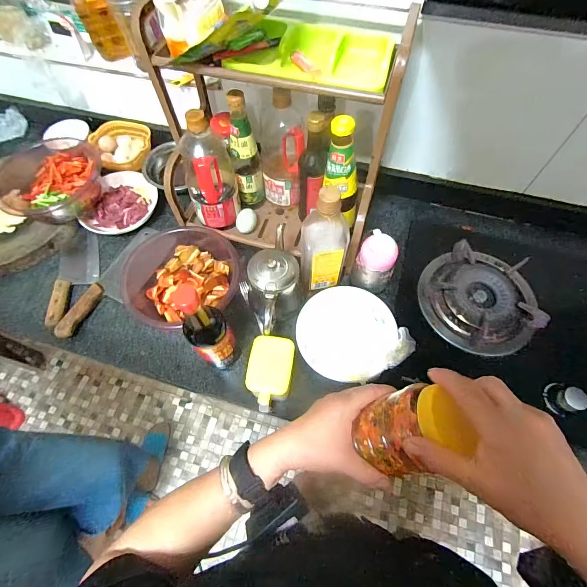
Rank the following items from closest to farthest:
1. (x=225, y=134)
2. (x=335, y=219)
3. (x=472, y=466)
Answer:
(x=472, y=466) → (x=335, y=219) → (x=225, y=134)

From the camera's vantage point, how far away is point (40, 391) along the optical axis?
138.9 cm

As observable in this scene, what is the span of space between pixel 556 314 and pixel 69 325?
1017 mm

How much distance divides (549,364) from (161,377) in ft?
2.665

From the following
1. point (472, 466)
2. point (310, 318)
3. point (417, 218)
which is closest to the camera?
point (472, 466)

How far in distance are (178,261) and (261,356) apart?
0.302m

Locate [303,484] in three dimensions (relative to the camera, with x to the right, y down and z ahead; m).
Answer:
(0.037, 0.692, 1.194)

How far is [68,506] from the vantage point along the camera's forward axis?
743 millimetres

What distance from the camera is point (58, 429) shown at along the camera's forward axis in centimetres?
131.9

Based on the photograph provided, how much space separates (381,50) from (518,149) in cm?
37.6

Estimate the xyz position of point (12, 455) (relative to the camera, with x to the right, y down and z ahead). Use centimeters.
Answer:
(-54.6, 31.5, 63.8)

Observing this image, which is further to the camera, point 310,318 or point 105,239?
point 105,239

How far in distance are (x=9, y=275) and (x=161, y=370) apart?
418 millimetres

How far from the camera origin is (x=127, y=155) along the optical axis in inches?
33.22

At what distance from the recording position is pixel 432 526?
114.2cm

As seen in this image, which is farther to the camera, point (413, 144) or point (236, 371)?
point (413, 144)

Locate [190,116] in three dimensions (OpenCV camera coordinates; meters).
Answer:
(-0.172, -0.294, 0.551)

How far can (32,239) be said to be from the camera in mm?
733

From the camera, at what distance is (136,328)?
25.87 inches

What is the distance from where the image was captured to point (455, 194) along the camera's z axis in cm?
76.6

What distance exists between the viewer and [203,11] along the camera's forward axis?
1.634 feet

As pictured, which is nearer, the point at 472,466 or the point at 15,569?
the point at 472,466

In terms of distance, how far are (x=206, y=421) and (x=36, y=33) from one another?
1.261 m
